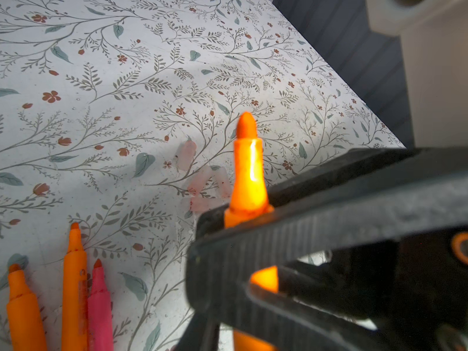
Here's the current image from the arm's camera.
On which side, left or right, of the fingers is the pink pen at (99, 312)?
left
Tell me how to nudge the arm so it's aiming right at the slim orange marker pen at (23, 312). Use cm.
15.4 cm left and 5.4 cm down
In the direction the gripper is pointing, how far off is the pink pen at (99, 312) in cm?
2.8 cm
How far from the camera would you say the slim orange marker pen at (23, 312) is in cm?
13.7 cm
